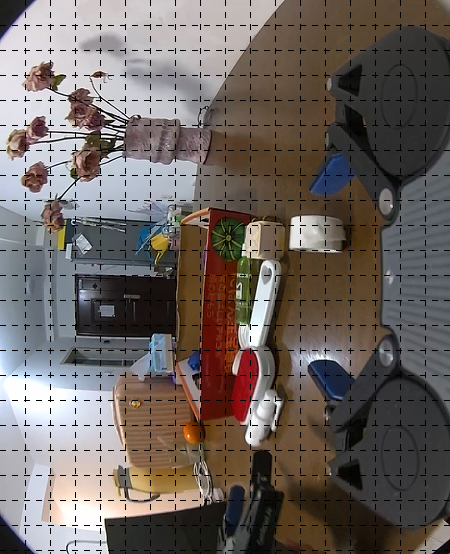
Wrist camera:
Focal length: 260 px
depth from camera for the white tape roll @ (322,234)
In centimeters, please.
18.5 centimeters

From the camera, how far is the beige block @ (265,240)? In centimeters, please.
27.8 centimeters

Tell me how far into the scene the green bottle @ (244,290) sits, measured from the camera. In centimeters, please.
31.9 centimeters

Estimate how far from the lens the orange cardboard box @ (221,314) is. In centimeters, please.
34.7 centimeters

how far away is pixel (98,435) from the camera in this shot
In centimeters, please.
221.5 centimeters

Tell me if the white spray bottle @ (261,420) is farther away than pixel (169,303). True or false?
false

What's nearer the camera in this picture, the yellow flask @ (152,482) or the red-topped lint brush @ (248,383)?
the red-topped lint brush

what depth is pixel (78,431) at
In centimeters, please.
211.2 centimeters

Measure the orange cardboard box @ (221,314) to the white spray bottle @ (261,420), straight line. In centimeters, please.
15.0 centimeters

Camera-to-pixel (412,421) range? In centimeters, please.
4.1 centimeters

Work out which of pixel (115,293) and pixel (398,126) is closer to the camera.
pixel (398,126)

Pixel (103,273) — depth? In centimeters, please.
416.0 centimeters

